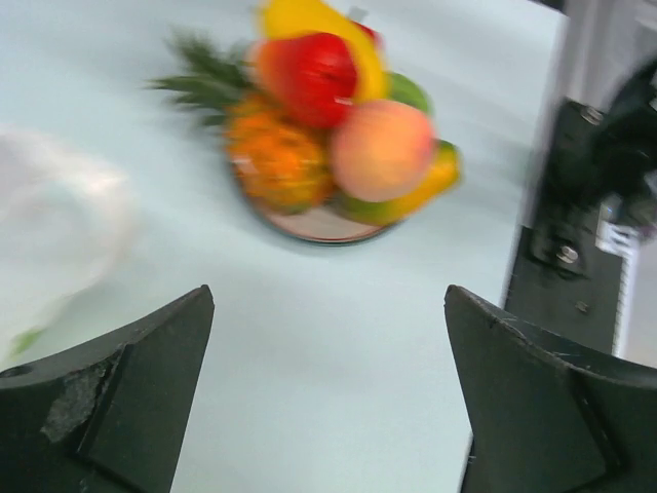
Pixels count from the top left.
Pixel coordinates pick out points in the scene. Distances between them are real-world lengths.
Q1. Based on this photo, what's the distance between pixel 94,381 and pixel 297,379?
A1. 29.7 cm

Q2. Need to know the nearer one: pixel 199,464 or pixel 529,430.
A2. pixel 529,430

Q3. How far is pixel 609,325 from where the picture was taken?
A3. 40.3 cm

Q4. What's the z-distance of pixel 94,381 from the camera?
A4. 7.6 cm

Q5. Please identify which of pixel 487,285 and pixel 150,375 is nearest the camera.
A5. pixel 150,375

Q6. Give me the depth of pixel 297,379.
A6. 35.8 cm

